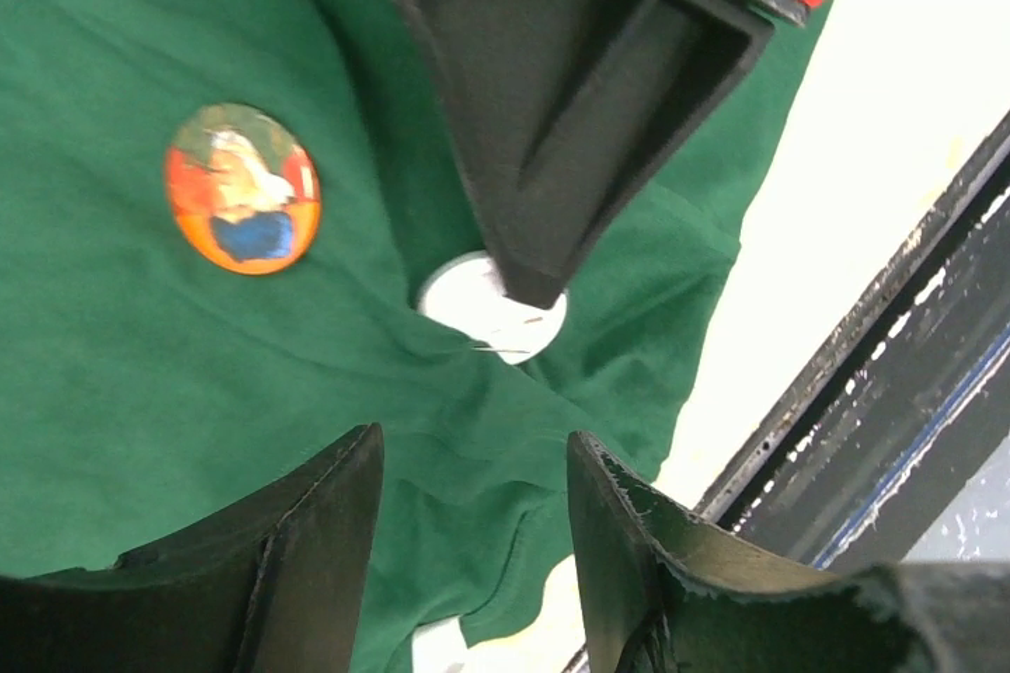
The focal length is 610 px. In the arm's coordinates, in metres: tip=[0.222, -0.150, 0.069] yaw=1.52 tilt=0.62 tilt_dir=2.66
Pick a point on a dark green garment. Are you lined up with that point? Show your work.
Dark green garment: pixel (131, 379)
Where the gripper would land, going straight down: (438, 375)
Error right in the image ≈ -0.088 m
Error up in the image ≈ 0.005 m
Image right, in the arm's axes = (cos(yaw), sin(yaw)) = (cos(1.52), sin(1.52)) = (0.051, 0.999)
Image up, in the arm's axes = (-sin(yaw), cos(yaw)) = (-0.999, 0.051)
Move = error right · image right + error up · image up = -0.088 · (0.051, 0.999) + 0.005 · (-0.999, 0.051) = (-0.009, -0.088) m
Target = tip + move = (0.222, -0.150) + (-0.009, -0.088) = (0.213, -0.238) m
Distance to move = √((-0.009)² + (-0.088)²) = 0.088 m
Lined up (within 0.02 m)? 0.088 ≥ 0.02, so no
